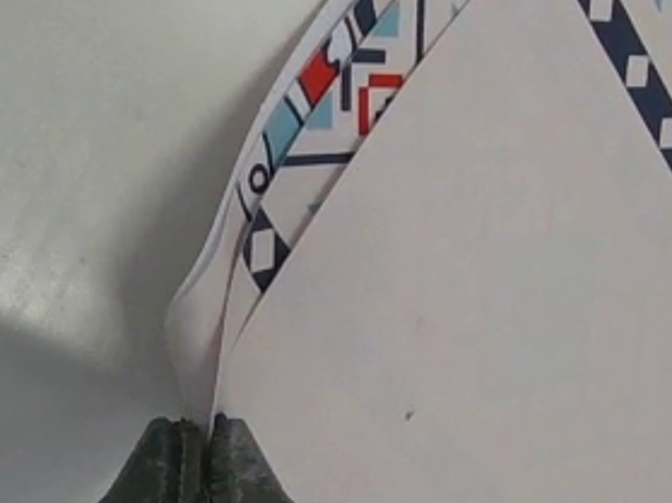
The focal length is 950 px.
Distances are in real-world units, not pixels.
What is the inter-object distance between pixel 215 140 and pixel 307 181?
0.063 ft

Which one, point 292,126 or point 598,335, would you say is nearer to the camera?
point 292,126

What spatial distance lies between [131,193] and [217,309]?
25mm

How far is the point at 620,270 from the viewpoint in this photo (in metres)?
0.22

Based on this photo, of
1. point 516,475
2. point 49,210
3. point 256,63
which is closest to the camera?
point 49,210

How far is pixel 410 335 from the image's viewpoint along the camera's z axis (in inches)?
7.39

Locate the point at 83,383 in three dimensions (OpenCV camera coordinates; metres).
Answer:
(-0.041, 0.021, 0.148)

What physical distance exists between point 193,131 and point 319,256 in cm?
3.3

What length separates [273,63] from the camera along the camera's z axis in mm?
164

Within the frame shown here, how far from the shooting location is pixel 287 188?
167mm

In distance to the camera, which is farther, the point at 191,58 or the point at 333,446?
the point at 333,446

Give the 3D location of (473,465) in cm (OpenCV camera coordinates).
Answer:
(2.9, 4.6, 20.3)

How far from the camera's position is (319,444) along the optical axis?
0.18 meters

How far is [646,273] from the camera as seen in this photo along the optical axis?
0.744 feet

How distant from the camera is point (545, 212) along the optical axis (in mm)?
205

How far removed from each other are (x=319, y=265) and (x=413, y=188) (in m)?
0.03

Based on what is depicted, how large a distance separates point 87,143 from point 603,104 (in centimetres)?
11.5

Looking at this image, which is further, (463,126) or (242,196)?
(463,126)

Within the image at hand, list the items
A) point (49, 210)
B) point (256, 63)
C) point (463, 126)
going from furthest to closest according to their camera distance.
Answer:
point (463, 126) → point (256, 63) → point (49, 210)

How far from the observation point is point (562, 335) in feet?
0.70

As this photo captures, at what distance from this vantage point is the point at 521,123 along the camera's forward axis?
198 mm

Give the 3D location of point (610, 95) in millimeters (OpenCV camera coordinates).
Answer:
(57, -33, 211)

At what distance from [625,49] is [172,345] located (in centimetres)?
11.9
